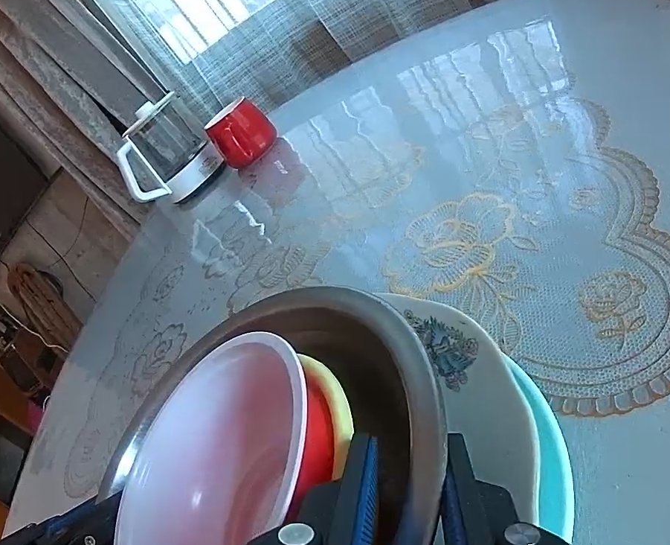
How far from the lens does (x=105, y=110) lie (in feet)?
3.509

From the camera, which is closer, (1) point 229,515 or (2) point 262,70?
(1) point 229,515

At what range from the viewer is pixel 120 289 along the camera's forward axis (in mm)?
686

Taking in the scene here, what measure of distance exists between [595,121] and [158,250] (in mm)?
619

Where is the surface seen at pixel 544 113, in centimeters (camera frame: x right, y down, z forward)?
(16.5, -13.5, 33.0)

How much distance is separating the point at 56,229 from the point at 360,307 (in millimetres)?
1867

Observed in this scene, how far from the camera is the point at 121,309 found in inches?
24.14

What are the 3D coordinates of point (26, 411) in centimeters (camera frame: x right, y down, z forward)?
(-195.3, 76.7, 226.8)

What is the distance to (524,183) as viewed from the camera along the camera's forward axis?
28.2cm

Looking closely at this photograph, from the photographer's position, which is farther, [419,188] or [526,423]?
[419,188]

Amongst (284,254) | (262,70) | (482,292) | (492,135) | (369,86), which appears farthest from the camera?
(262,70)

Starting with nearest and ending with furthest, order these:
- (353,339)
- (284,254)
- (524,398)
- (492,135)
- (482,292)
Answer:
(524,398) < (353,339) < (482,292) < (492,135) < (284,254)

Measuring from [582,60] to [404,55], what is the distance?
363mm

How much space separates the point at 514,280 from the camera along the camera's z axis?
0.231 meters

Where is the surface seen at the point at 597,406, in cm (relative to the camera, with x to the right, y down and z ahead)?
(10.5, 5.3, 15.7)

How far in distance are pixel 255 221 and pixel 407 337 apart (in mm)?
392

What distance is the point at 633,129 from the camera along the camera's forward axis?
0.256 m

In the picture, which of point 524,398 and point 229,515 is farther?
point 229,515

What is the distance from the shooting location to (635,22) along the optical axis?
365mm

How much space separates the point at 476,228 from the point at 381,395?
171 mm

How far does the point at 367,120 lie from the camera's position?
1.741ft

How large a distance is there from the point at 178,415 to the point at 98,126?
1157mm

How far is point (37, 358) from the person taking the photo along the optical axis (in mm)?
1999
